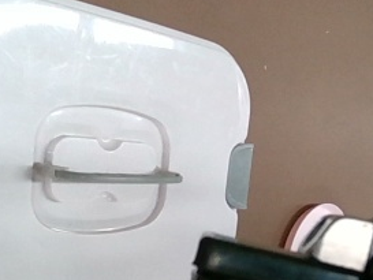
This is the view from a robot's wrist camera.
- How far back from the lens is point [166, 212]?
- about 0.46 metres
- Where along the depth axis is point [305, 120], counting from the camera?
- about 0.84 metres
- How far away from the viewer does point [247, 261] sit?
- about 0.19 metres
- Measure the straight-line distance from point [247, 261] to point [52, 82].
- about 0.23 metres
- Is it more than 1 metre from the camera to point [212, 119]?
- nope
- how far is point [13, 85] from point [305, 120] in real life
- about 0.57 metres
